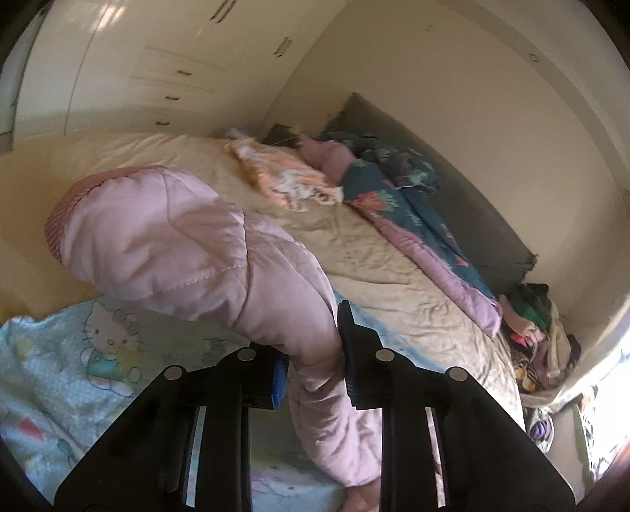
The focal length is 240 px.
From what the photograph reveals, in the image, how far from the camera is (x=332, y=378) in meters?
0.084

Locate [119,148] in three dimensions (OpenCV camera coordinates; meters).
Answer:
(-0.537, -0.282, 0.459)

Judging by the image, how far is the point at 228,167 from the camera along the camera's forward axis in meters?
0.733

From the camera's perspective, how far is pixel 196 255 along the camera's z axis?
69mm

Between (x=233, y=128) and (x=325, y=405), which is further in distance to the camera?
(x=233, y=128)

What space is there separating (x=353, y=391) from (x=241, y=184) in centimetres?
72.2

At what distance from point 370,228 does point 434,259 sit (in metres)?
0.353

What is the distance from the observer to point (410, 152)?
55.12 inches

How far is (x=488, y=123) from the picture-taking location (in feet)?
4.897

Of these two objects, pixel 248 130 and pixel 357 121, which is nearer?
pixel 357 121

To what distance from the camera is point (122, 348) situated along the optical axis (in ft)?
0.664

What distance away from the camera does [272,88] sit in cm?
198.5

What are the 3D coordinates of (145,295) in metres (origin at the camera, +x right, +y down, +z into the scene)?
(-0.052, 0.014, 0.061)

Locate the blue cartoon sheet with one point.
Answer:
(79, 374)

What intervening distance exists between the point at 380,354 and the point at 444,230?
4.661ft

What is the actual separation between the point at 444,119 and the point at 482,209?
2.712 feet

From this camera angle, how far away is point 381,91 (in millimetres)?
1767

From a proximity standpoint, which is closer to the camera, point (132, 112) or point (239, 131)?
point (132, 112)
